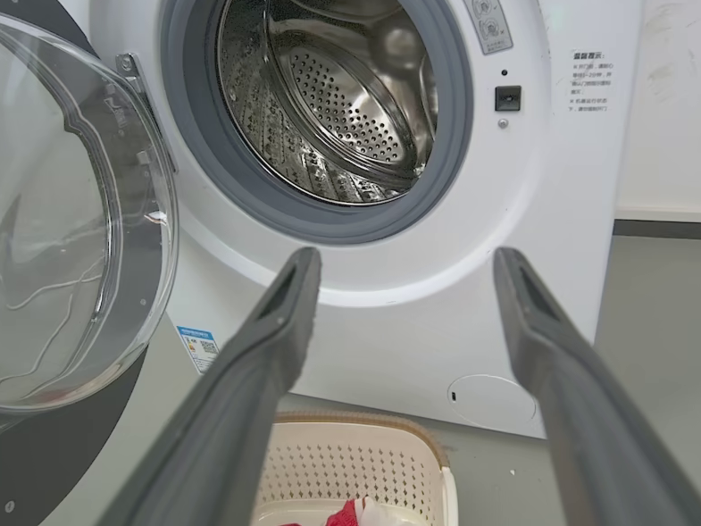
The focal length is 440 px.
Of point (412, 237) and point (355, 162), which is a longer way from the camera?
A. point (412, 237) B. point (355, 162)
B
What is the distance between the camera and point (491, 483)?
A. 59cm B. 34cm
A
Of the two, point (262, 194) and point (324, 377), which one is farther back?
A. point (262, 194) B. point (324, 377)
B
Give me the depth of point (407, 448).
A. 52cm B. 250cm C. 114cm D. 24cm
A
